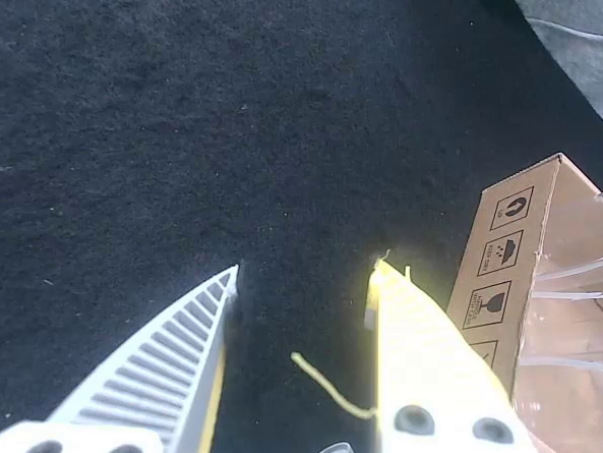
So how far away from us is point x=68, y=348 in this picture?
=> Maybe 6.1 inches.
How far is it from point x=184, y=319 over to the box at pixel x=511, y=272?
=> Looks like 6.6 inches.
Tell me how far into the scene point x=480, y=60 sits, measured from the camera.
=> It's roughly 13.0 inches from the lens.
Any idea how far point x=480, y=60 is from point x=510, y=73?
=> approx 1.2 inches
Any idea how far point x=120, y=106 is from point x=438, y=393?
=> Straight line: 6.4 inches.
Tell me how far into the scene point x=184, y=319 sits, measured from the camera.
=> The camera is 4.3 inches from point x=184, y=319.
